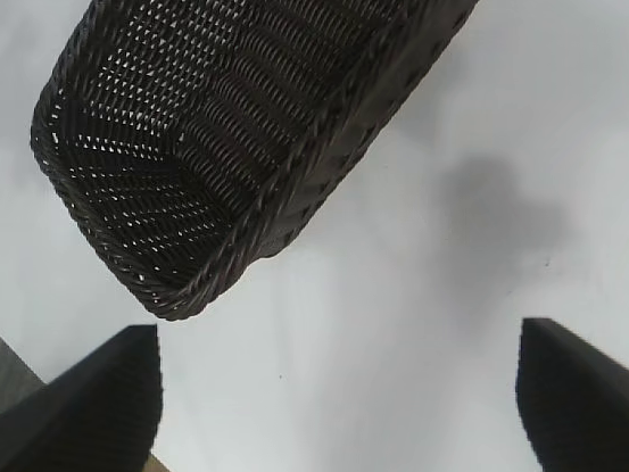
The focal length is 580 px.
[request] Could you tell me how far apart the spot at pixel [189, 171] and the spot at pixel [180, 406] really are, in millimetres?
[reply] 156 millimetres.
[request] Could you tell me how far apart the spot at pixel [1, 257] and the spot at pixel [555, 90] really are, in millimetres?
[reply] 439 millimetres.
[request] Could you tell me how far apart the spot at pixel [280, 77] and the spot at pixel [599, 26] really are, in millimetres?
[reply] 187 millimetres.
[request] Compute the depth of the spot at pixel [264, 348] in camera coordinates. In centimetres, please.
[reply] 37.5 centimetres.
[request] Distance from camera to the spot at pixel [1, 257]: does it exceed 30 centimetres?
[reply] Yes.
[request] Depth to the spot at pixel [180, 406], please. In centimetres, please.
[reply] 39.4 centimetres.
